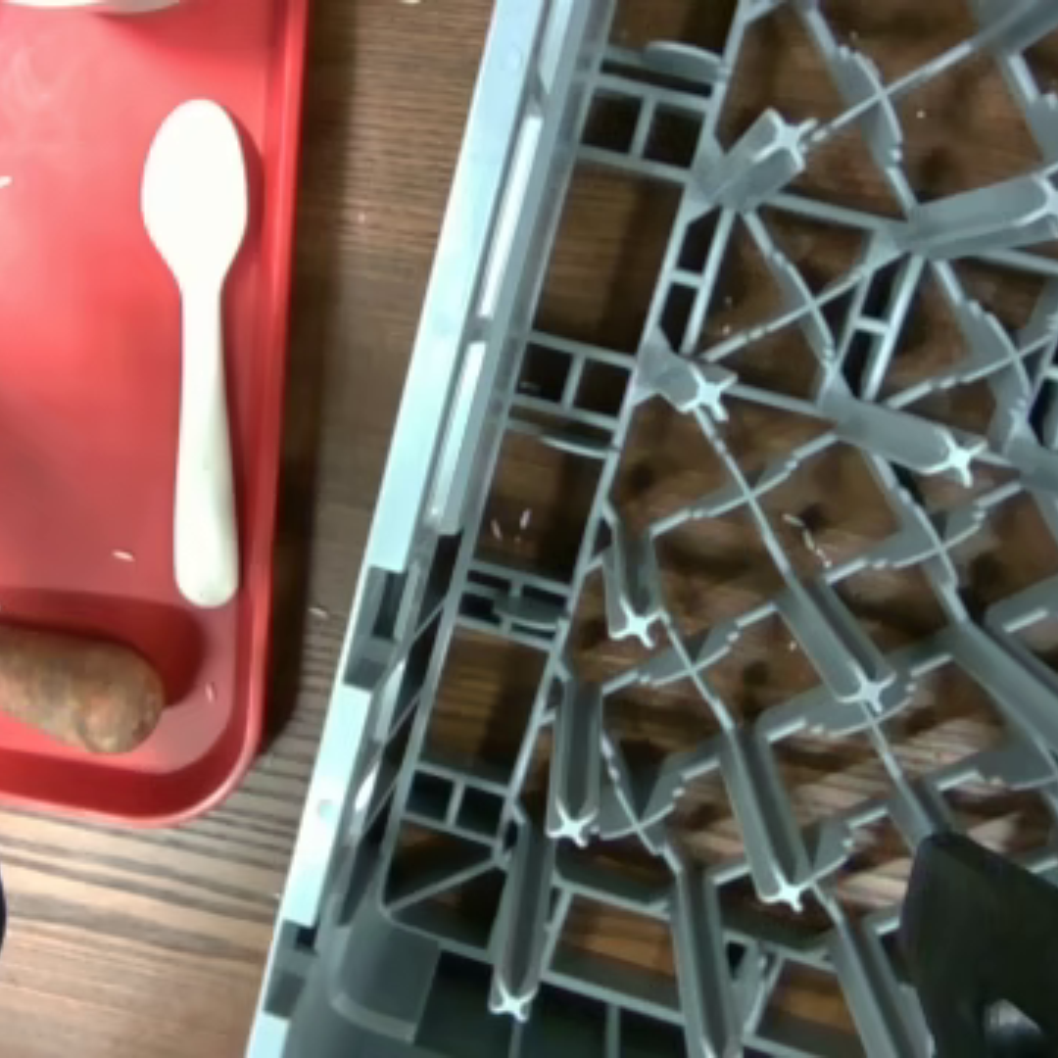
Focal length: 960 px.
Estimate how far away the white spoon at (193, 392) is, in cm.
30.3
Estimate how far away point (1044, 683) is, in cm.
23.1
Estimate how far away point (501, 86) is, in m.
0.185
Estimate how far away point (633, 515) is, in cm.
29.7
